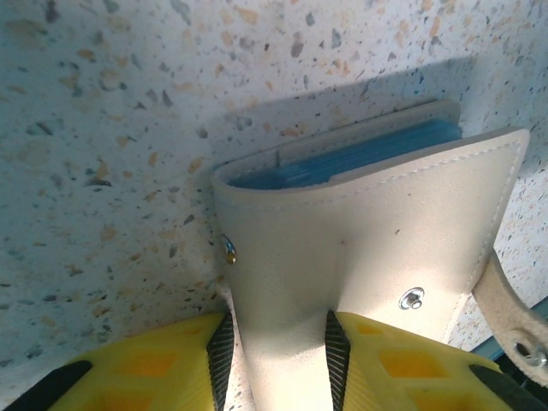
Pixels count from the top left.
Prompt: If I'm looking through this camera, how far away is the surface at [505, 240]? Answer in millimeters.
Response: Approximately 166 mm

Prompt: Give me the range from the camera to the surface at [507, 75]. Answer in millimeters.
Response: Approximately 106 mm

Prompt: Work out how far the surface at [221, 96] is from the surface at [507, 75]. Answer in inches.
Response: Approximately 3.8 in

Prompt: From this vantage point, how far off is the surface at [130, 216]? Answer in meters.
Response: Approximately 0.065 m

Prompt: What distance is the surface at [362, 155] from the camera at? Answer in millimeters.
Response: Approximately 80 mm

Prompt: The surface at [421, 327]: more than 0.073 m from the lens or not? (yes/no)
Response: Yes

